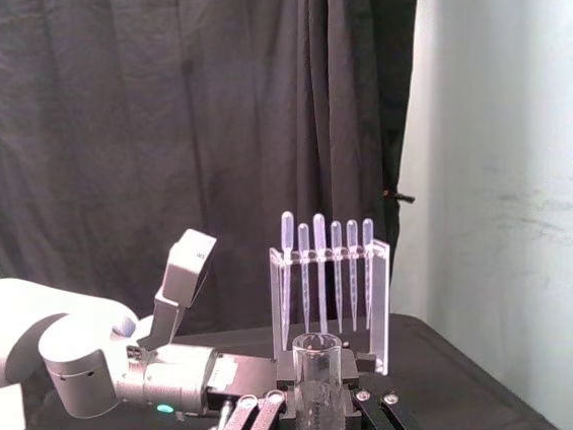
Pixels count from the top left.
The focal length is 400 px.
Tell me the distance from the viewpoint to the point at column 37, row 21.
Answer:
119.3 centimeters.
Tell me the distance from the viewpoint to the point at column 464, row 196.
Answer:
106.7 centimeters.
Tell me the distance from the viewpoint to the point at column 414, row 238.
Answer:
136.7 centimeters.
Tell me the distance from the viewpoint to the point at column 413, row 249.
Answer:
138.0 centimeters.
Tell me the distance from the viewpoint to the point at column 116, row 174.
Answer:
123.5 centimeters.
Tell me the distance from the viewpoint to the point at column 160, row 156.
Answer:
121.7 centimeters.
